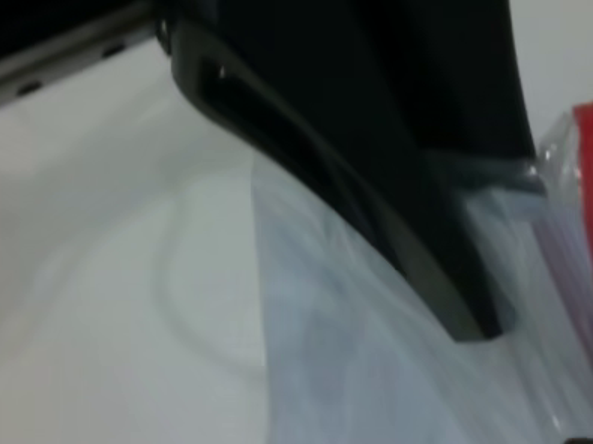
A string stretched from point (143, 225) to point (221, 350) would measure 0.079 m.
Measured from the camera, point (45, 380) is 0.401 m away.
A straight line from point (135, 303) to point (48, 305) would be 0.047 m long.
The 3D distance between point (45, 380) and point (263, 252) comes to 0.112 m.
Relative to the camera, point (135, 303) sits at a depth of 0.401 m.
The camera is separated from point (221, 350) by 0.373 m.
